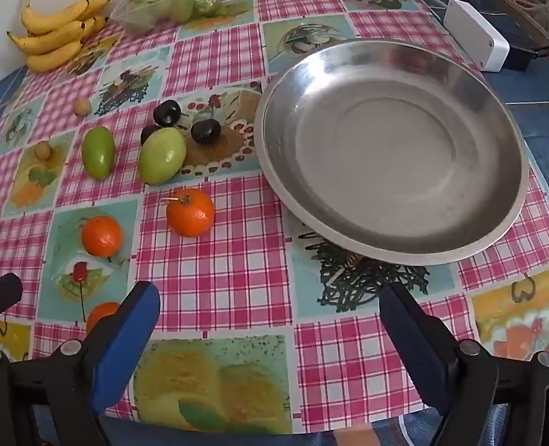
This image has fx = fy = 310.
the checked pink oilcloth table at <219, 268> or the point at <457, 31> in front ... The checked pink oilcloth table at <219, 268>.
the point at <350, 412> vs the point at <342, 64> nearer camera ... The point at <350, 412>.
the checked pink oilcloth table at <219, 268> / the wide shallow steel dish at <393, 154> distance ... 0.171 m.
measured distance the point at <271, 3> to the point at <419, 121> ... 0.309 m.
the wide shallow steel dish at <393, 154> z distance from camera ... 0.241 m.
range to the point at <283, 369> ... 0.182 m.
